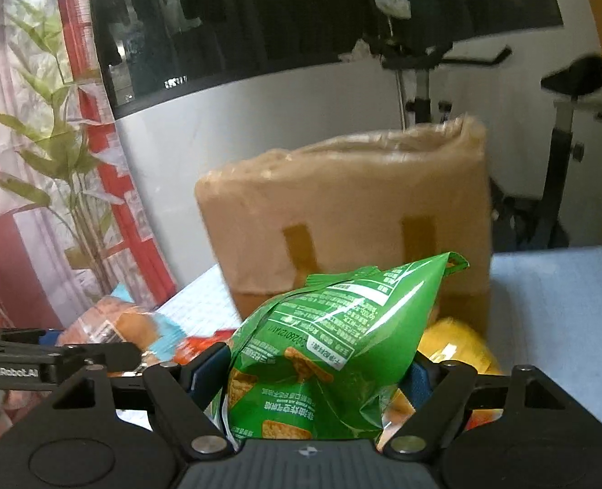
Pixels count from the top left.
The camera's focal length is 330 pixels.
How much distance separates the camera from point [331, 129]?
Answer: 56.7 in.
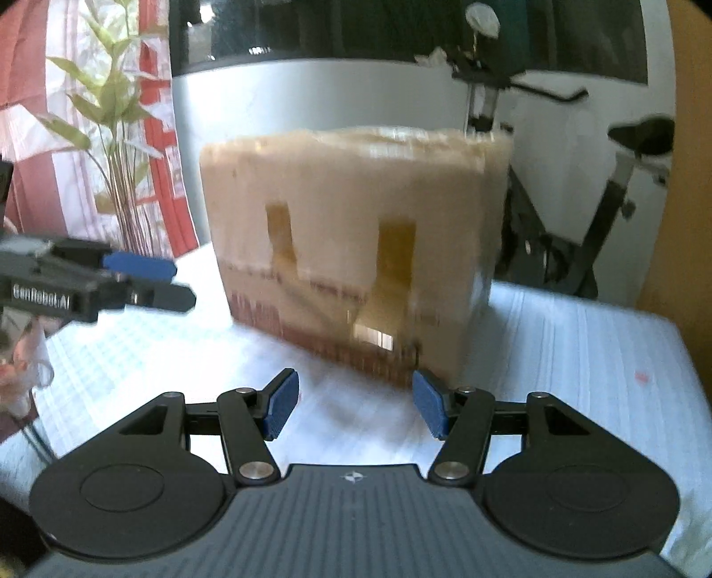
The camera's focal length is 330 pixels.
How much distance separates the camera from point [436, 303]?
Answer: 9.6 in.
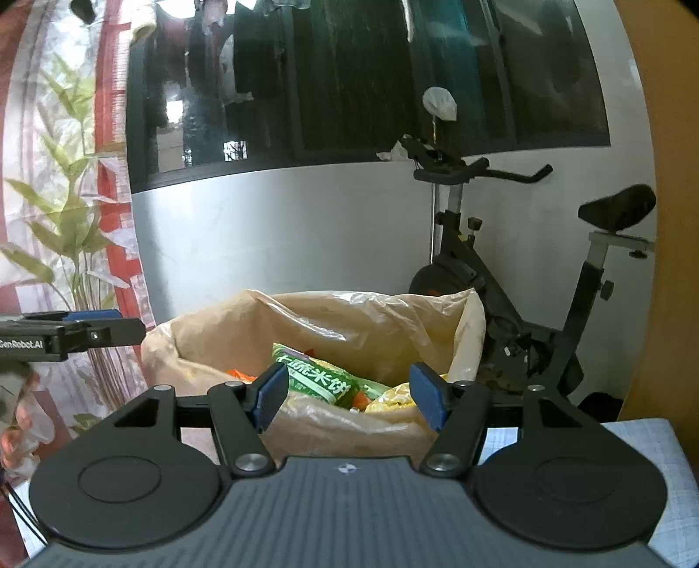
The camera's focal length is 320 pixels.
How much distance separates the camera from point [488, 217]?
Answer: 51.3 in.
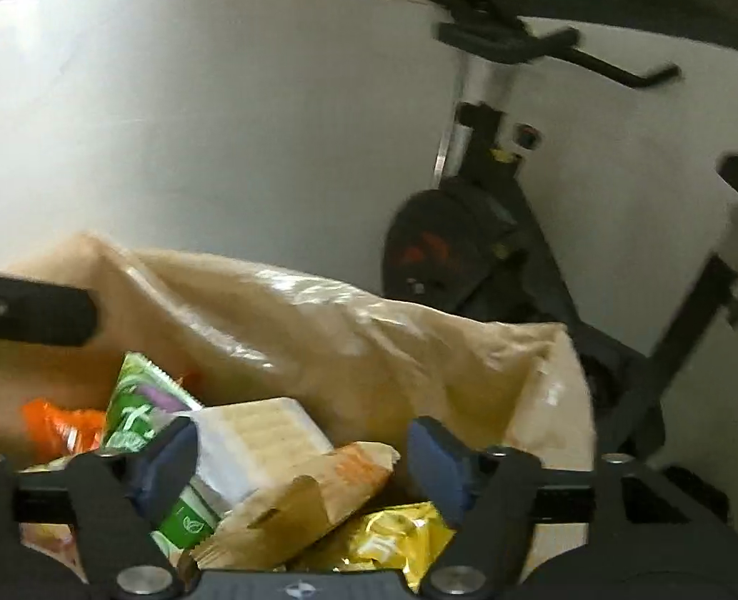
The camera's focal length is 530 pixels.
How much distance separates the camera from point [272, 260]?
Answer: 52.7 in.
